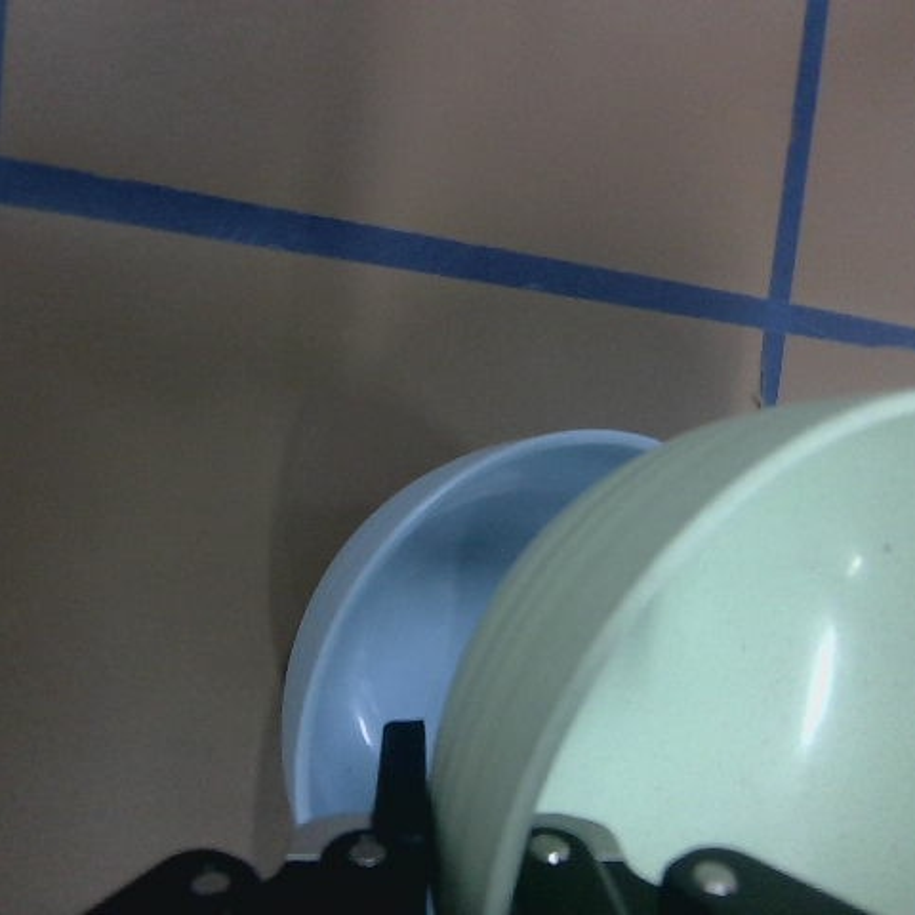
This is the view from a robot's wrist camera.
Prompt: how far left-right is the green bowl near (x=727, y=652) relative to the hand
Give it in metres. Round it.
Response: right: 0.06m

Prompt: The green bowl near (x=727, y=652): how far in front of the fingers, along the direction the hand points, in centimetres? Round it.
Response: 2cm

